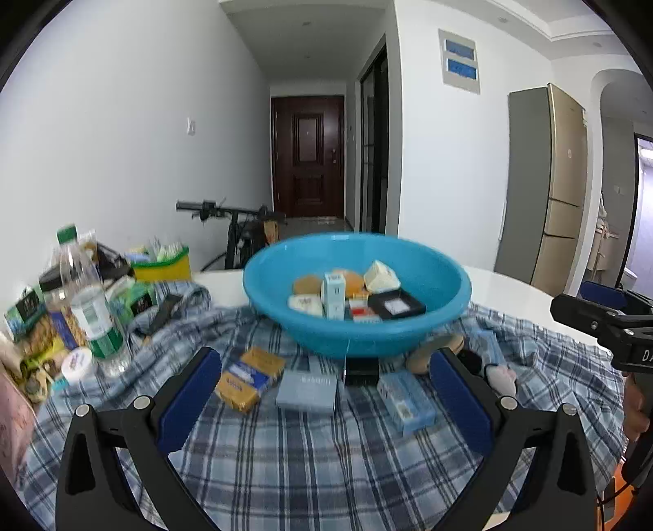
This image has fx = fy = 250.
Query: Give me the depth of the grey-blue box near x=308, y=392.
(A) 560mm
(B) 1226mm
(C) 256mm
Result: C
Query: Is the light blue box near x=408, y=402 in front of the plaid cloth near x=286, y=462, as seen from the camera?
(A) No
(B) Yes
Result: A
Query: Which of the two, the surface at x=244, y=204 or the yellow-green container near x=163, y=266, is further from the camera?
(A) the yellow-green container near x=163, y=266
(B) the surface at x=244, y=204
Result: B
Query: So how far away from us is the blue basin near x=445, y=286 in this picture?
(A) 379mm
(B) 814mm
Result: A
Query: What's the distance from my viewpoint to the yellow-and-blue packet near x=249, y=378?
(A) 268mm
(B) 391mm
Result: A
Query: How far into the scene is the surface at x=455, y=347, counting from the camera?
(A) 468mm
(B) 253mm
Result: B
